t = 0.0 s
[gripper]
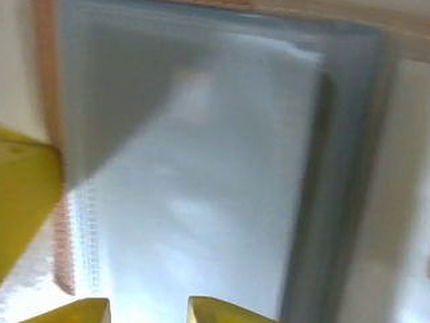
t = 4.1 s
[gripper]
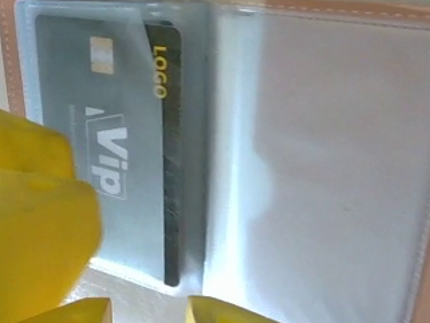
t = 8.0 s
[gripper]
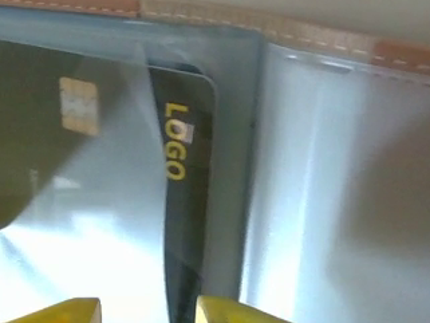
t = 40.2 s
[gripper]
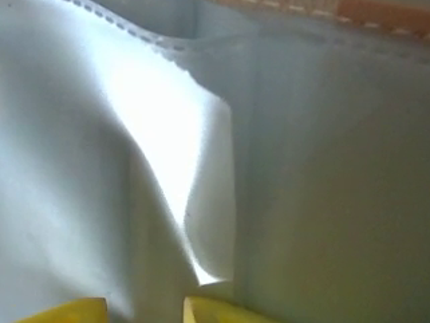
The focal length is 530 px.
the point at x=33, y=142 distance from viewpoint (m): 0.086
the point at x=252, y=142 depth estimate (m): 0.071
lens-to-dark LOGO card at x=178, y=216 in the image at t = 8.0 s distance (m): 0.100
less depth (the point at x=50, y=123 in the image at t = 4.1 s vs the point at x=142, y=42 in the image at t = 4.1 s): point at x=142, y=42 in the image at t = 4.1 s
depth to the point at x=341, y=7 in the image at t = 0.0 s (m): 0.097
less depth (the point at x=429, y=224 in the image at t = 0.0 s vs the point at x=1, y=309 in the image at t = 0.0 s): point at x=429, y=224 in the image at t = 0.0 s
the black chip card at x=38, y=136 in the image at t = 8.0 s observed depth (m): 0.106
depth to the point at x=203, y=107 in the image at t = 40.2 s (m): 0.070
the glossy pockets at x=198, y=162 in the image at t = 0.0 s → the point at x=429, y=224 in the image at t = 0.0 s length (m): 0.043
